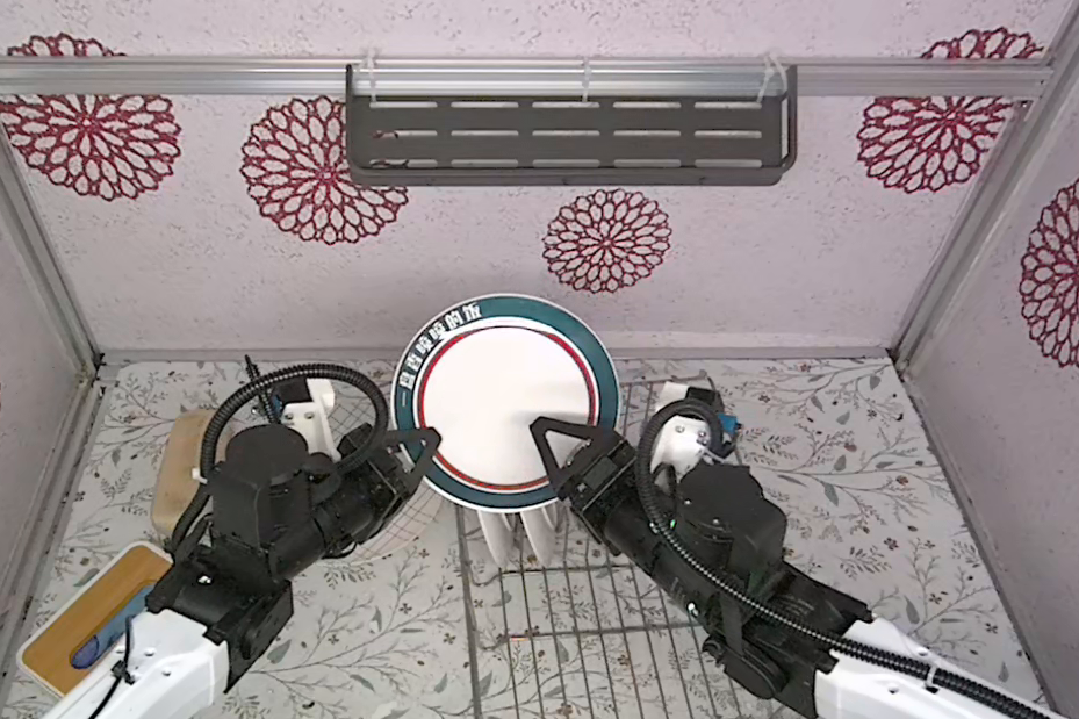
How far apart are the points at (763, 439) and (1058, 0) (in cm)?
56.5
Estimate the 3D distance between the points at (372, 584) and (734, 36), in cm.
72.5
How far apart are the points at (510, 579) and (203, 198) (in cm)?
60.2
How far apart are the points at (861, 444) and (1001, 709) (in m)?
0.714
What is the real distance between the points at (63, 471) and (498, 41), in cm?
76.9
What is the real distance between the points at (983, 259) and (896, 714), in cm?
82.9
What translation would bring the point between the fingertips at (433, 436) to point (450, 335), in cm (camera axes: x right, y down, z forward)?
1.4, -9.1, 1.3
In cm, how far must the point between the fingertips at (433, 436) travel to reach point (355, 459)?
10.7
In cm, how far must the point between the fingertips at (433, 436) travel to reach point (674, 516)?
25.9
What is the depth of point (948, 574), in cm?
101.7
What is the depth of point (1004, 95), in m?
0.980
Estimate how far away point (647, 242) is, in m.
1.150
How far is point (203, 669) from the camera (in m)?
0.547
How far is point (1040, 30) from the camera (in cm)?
92.8
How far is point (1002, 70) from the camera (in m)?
0.957
